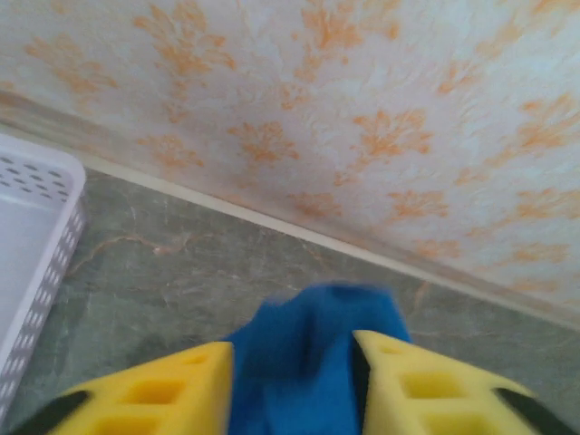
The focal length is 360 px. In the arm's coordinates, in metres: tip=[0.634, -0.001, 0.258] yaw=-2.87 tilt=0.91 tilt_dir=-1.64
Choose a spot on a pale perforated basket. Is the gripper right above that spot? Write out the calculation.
Pale perforated basket: pixel (36, 236)
Spot straight below the gripper: (182, 360)
Gap right in the picture ≈ -0.123 m
Gap up in the picture ≈ 0.092 m
Picture right, in the arm's axes = (cos(yaw), sin(yaw)) = (cos(-2.87), sin(-2.87)) = (-0.963, -0.268)
Picture up, in the arm's axes = (-sin(yaw), cos(yaw)) = (0.268, -0.963)
Move = gap right × picture right + gap up × picture up = -0.123 × (-0.963, -0.268) + 0.092 × (0.268, -0.963) = (0.143, -0.056) m
Target = tip + move = (0.634, -0.001) + (0.143, -0.056) = (0.777, -0.057) m
Distance to move = √(0.143² + (-0.056)²) = 0.154 m
Lined up (within 0.02 m)? 0.154 ≥ 0.02, so no
